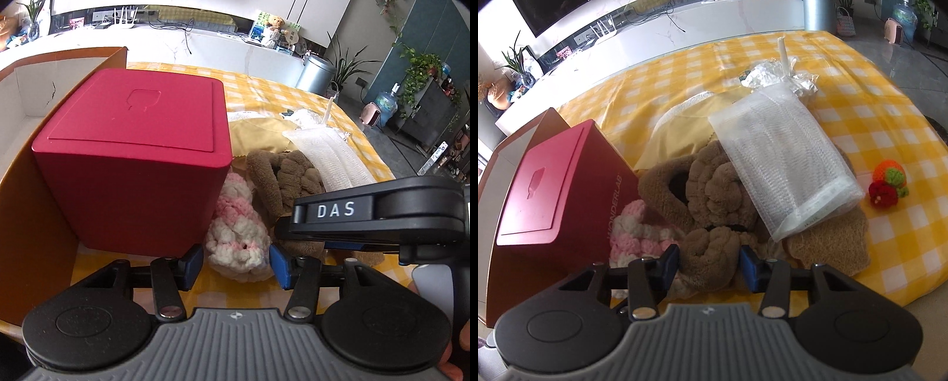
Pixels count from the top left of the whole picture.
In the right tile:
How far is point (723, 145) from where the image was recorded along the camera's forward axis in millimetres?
186

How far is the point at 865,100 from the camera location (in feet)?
0.834

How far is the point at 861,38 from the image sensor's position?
107.1cm

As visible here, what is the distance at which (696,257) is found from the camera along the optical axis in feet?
0.452

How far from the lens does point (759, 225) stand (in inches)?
6.78

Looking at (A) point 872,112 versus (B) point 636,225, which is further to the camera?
(A) point 872,112

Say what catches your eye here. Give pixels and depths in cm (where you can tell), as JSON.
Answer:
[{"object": "white mesh bag", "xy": [783, 169]}, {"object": "red box", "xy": [551, 191], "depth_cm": 13.9}]

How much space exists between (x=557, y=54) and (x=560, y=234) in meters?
2.229

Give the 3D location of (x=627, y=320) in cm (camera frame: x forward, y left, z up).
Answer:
(5.4, 2.4, -3.6)

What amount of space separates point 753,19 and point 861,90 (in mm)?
1450

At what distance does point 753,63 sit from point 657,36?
1.369 meters

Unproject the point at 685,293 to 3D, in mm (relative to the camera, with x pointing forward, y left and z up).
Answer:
(173, 20, -81)

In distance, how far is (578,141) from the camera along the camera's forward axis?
16.0cm

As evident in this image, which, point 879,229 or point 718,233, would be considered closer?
point 718,233

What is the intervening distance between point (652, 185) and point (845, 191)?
0.147 metres

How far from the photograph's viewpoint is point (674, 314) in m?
0.057

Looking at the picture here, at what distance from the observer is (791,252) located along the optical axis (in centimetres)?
15.7

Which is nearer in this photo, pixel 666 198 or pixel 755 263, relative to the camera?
pixel 755 263
